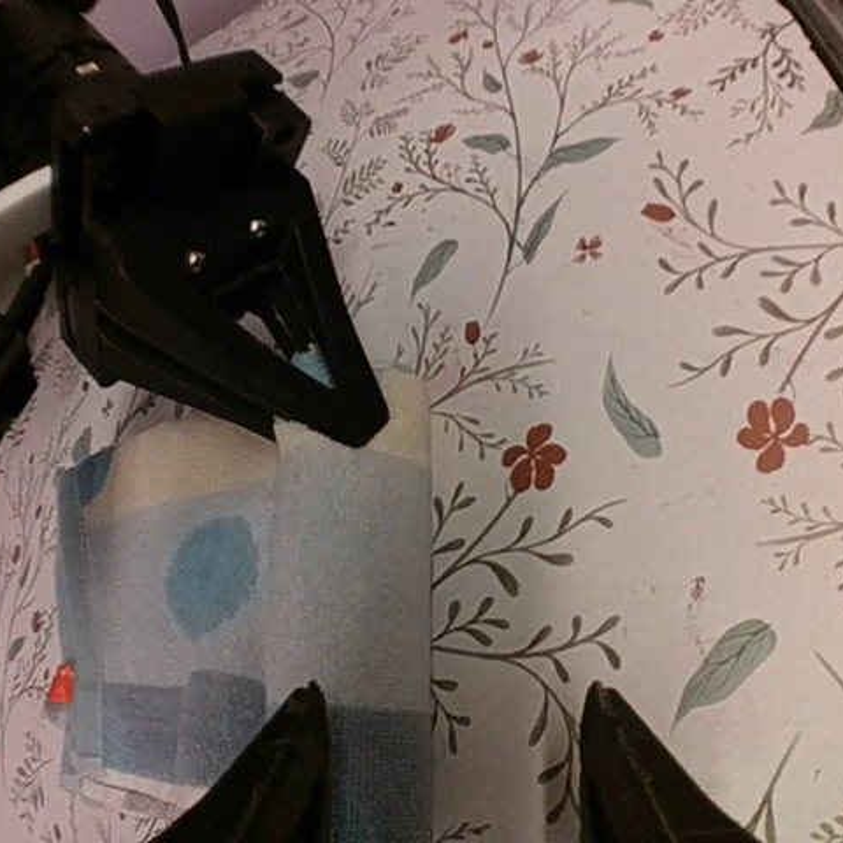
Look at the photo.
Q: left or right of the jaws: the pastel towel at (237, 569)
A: Pretty sure it's left.
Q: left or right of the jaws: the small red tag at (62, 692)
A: Pretty sure it's left.
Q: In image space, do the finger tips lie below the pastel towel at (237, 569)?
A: Yes.
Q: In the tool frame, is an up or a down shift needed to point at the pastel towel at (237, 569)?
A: In the gripper's own frame, the vertical direction toward the pastel towel at (237, 569) is down.
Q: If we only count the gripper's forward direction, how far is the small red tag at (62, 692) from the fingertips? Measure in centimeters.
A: Something like 6.4 cm.
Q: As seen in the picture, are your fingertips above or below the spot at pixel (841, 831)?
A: The fingertips appear above the spot at pixel (841, 831) in the picture.
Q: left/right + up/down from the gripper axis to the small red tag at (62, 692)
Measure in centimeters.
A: The gripper should go 16.5 cm to the left and 10.3 cm down.
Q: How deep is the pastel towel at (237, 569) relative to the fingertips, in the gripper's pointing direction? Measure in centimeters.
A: Around 6.5 cm to go.
